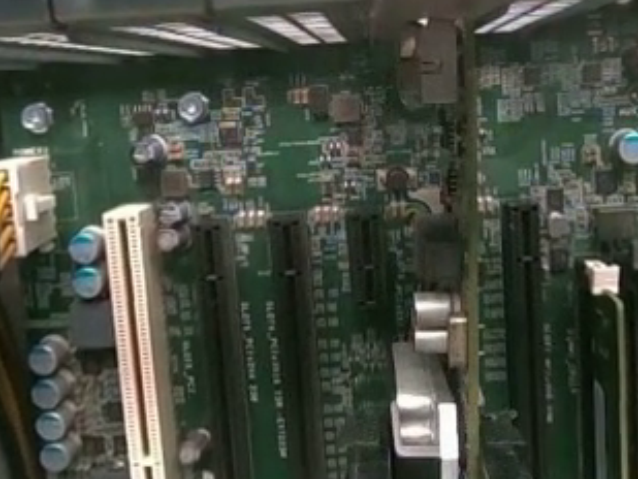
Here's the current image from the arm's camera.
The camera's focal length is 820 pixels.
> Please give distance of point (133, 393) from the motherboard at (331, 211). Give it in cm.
7.0 centimetres.
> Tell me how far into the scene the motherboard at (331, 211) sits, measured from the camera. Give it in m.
0.218 metres.
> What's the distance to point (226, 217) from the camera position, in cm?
22.0 centimetres.
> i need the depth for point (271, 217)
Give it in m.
0.214 metres.
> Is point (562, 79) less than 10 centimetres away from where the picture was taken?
No.
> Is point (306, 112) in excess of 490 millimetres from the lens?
No.
